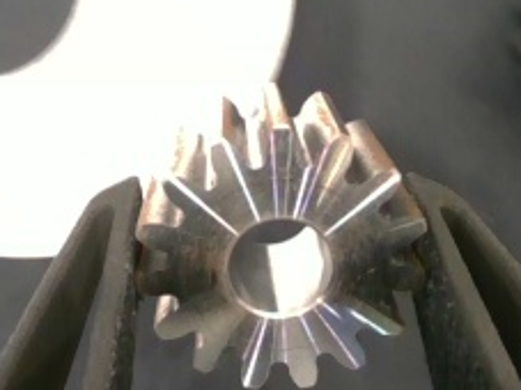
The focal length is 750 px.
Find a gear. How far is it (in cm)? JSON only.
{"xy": [278, 219], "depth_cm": 10.5}
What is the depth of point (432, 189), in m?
0.11
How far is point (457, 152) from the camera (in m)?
0.18
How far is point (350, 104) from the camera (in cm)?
17.9
